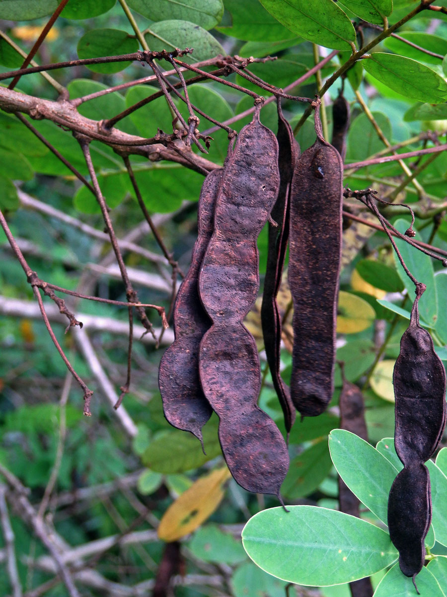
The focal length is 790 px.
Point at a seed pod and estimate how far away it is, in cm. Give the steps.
Pixel: (229, 313)
Endpoints: (244, 486), (256, 113)
Apparent size = √((256 - 244)² + (486 - 113)²) = 373 px
Physical size ≈ 9.6 cm
Depth = focal length × physical size / apparent size = 790 × 9.6 / 373 = 20.3 cm
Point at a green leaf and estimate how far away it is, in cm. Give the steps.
Pixel: (316, 545)
Endpoints: (242, 537), (397, 554)
Apparent size = √((397 - 242)² + (554 - 537)²) = 156 px
Physical size ≈ 3.9 cm
Depth = focal length × physical size / apparent size = 790 × 3.9 / 156 = 19.8 cm
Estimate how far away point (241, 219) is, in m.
0.20
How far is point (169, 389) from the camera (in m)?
0.20
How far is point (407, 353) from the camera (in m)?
0.20
